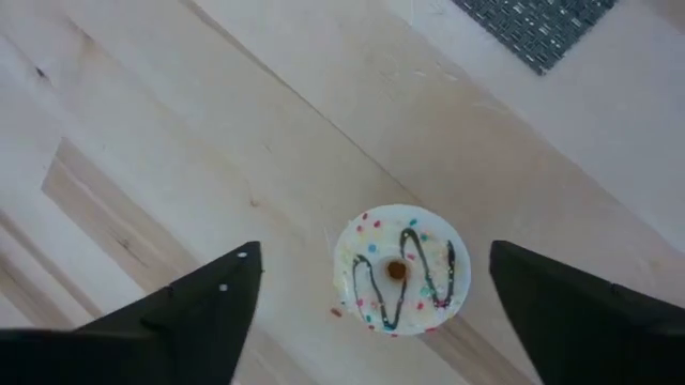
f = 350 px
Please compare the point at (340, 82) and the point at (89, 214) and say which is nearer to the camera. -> point at (340, 82)
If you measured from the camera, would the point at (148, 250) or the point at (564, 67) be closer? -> point at (564, 67)
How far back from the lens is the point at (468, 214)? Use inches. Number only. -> 5.0
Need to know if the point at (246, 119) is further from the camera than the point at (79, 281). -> No
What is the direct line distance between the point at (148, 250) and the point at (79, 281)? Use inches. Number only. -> 2.2
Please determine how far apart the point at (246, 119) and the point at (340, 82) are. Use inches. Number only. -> 1.7
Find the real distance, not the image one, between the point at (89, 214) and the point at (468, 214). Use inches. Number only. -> 7.3
